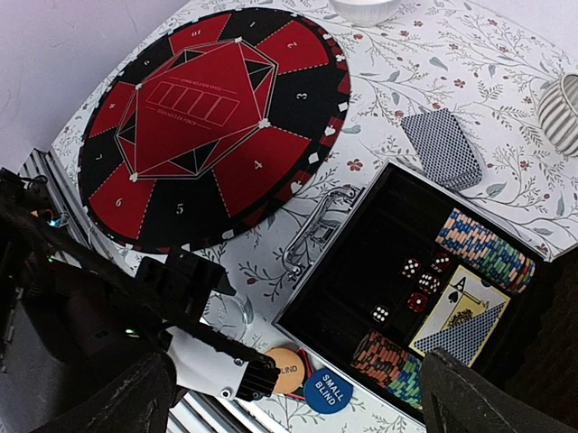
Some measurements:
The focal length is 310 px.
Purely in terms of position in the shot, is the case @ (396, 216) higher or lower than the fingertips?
higher
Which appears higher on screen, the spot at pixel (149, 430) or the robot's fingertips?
the robot's fingertips
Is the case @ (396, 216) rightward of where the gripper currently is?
yep
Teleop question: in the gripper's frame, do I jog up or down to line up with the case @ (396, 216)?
down
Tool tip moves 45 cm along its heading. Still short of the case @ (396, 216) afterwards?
nope
